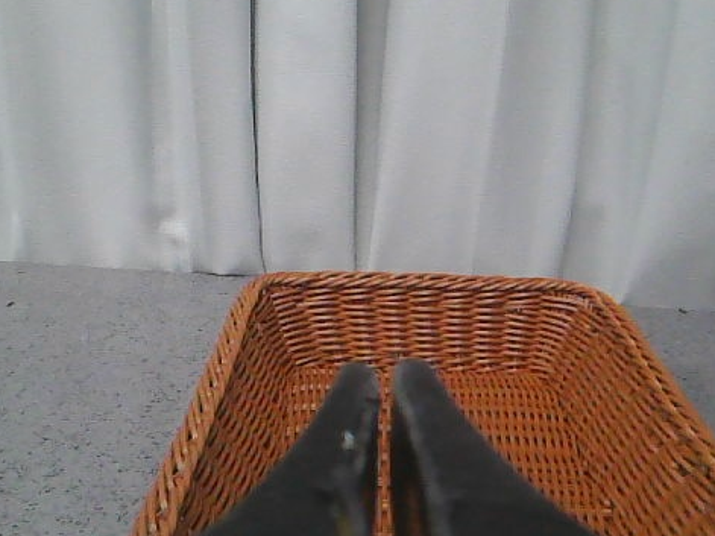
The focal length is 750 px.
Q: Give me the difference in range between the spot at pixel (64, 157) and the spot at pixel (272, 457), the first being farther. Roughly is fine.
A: Approximately 24 centimetres
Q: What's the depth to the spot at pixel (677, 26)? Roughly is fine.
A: Approximately 56 centimetres
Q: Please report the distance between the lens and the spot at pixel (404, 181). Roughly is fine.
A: Approximately 63 centimetres
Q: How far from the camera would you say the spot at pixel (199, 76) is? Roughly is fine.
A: Approximately 59 centimetres
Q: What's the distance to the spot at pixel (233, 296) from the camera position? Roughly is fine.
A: Approximately 63 centimetres
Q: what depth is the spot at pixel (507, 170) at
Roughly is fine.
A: Approximately 61 centimetres
